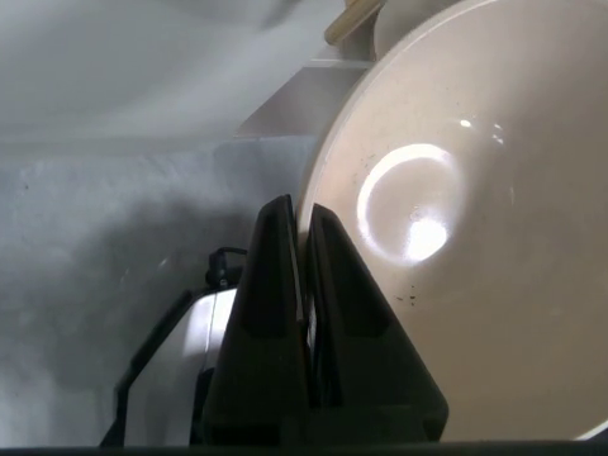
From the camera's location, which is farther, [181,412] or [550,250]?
[181,412]

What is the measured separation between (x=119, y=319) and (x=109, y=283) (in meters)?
0.067

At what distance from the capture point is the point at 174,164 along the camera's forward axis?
2.420ft

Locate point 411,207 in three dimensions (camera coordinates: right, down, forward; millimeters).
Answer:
(50, -10, 201)

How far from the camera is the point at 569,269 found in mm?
200

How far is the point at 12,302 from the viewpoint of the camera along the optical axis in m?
0.615

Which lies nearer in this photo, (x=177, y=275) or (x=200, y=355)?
(x=200, y=355)

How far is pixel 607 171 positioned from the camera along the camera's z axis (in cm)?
18.7

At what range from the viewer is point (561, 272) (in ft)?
0.659

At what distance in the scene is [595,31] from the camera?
0.158 m

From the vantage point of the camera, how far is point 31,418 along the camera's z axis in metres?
0.626

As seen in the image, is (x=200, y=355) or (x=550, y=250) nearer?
(x=550, y=250)

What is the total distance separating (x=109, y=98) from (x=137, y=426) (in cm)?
39.6

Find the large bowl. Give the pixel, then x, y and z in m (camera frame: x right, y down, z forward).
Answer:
[497, 215], at (0.092, -0.006, 0.206)

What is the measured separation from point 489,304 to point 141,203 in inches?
24.96

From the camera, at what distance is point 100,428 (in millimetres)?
676

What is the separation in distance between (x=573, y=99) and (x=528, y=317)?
9.7 cm

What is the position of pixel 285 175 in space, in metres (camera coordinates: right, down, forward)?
(-0.039, -0.106, 0.840)
